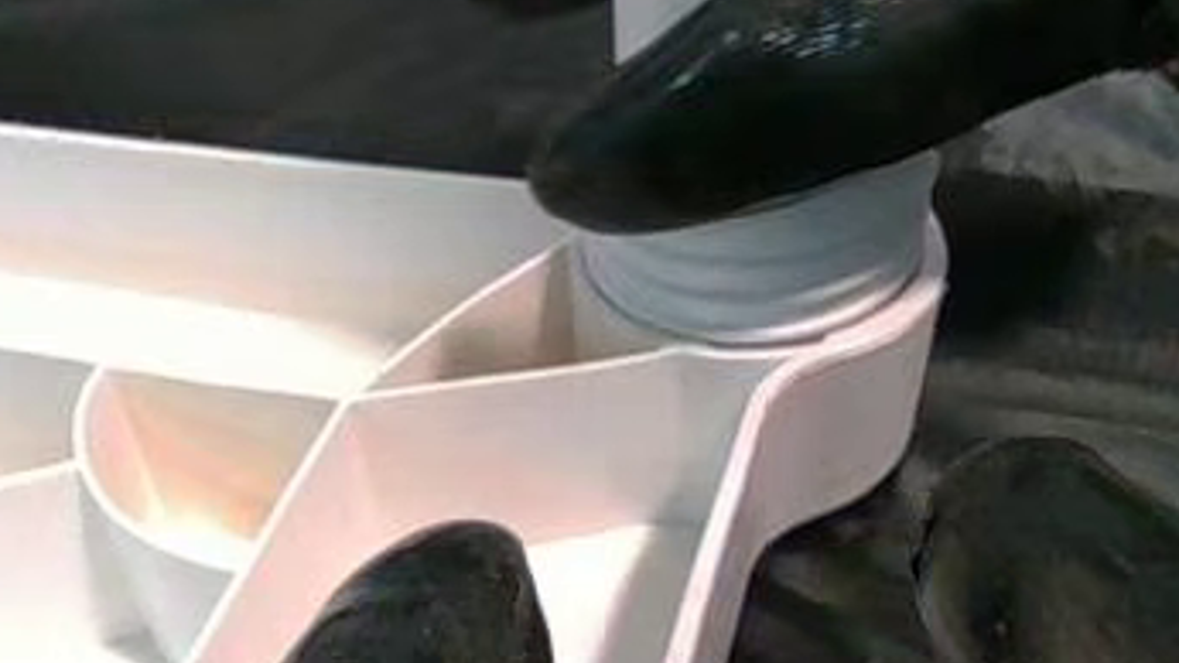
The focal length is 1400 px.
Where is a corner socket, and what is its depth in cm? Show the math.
Pixel: (760, 302)
Opposite edges: (593, 302), (925, 235)
Size in pixels = √((925 − 593)² + (302 − 235)²) = 339 px
Real size ≈ 4.6 cm
Depth = focal length × real size ÷ size in pixels = 1400 × 4.6 ÷ 339 = 19.0 cm
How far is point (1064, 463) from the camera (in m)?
0.09
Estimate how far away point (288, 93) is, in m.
0.29
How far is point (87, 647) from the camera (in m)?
0.18
